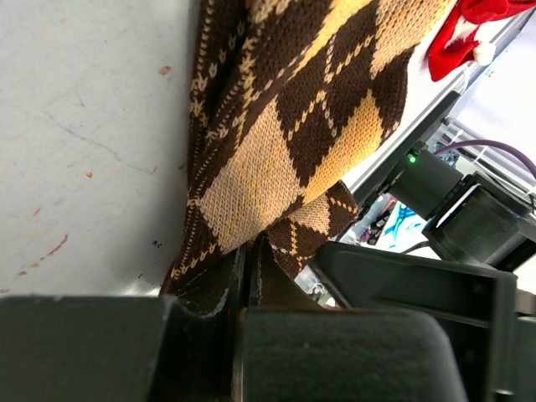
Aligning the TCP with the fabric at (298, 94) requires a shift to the right.
